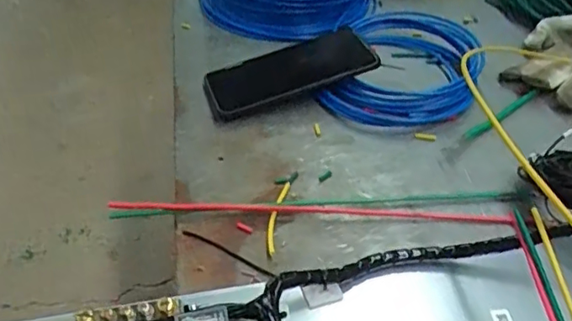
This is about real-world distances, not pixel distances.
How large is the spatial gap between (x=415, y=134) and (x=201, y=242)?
0.226m

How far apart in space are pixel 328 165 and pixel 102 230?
2.707 ft

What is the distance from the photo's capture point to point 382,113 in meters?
0.539

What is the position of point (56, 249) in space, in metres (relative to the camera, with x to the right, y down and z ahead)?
(-0.472, 0.183, 1.164)

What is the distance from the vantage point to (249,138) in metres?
0.509

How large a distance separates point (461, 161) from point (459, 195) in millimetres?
43

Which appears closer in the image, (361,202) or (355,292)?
(355,292)

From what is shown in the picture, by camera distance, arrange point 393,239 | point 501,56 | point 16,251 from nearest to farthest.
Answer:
1. point 393,239
2. point 501,56
3. point 16,251

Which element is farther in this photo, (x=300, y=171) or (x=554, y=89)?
(x=554, y=89)

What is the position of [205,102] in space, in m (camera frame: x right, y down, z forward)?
(-0.078, -0.056, 0.547)

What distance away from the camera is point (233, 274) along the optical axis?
1.329 ft

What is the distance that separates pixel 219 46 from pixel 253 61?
50 millimetres

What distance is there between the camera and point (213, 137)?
0.514 metres

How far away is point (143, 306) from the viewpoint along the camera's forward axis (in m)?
0.350

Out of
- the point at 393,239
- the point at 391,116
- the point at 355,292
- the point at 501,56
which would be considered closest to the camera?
the point at 355,292

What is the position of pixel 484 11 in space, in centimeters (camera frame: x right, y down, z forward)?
(24.3, -18.3, 69.4)

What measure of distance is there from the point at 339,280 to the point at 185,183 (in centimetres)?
15.9

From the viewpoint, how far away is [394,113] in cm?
53.9

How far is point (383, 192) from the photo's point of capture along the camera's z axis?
46.9 cm

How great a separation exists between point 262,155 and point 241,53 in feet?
0.506

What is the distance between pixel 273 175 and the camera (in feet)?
1.584

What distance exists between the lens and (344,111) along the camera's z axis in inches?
21.19

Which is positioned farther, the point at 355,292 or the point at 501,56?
the point at 501,56
